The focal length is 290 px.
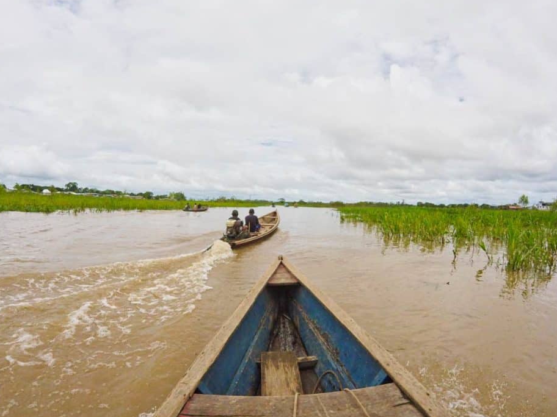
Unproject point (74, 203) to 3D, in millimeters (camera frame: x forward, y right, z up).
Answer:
(24428, -17810, 421)

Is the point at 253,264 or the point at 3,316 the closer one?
the point at 3,316

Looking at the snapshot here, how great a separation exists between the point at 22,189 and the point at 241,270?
40.6m

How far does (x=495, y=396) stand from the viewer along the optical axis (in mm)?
3102

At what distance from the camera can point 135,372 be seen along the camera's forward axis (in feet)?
10.6

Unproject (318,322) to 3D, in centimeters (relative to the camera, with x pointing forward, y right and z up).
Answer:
(350, 47, -136)

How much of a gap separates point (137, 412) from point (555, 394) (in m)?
4.19

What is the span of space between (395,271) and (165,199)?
56324 mm

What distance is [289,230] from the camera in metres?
18.5

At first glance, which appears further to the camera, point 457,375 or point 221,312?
point 221,312

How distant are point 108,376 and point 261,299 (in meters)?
1.90

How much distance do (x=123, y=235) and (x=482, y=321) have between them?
507 inches

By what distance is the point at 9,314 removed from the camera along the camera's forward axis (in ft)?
14.1

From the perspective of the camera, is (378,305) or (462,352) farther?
(378,305)

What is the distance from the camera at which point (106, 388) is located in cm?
294

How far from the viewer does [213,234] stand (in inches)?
603

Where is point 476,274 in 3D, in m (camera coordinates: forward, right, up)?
(7.63, 5.04, -1.70)

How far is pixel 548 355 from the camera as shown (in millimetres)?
3921

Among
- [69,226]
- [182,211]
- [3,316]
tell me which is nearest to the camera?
[3,316]

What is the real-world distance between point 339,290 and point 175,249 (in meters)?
6.78

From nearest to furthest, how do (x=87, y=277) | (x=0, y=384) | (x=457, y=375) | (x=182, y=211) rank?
1. (x=0, y=384)
2. (x=457, y=375)
3. (x=87, y=277)
4. (x=182, y=211)

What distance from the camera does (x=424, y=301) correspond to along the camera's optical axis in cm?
574

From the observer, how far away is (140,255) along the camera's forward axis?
9068 millimetres
